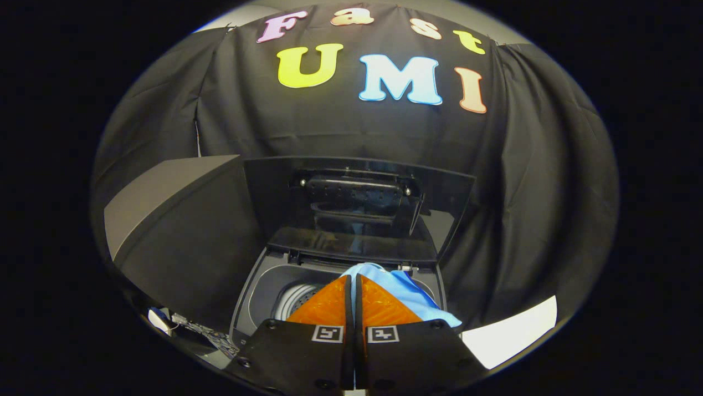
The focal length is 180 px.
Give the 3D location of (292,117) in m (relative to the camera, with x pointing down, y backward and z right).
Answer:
(-0.397, -0.683, -0.257)

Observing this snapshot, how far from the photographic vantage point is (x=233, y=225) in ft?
0.873

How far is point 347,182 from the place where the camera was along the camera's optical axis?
23.3cm

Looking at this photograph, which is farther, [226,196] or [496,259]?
[496,259]

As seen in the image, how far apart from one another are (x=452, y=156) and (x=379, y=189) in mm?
648

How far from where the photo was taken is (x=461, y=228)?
2.996 feet

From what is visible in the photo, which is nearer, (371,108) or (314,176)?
(314,176)

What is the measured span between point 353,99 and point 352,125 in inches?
5.07

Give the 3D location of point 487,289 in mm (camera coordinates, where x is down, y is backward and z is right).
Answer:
(481, -558, 634)

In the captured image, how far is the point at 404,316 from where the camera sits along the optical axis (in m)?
0.073

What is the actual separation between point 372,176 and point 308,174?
8.5 centimetres

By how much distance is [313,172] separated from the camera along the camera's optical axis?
235 mm

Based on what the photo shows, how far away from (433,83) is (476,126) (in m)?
0.295

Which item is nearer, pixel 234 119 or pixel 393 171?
pixel 393 171

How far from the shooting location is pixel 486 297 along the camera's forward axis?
543mm

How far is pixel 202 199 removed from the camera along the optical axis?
195 millimetres

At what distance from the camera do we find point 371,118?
0.648 m

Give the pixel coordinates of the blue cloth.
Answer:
[405, 289]
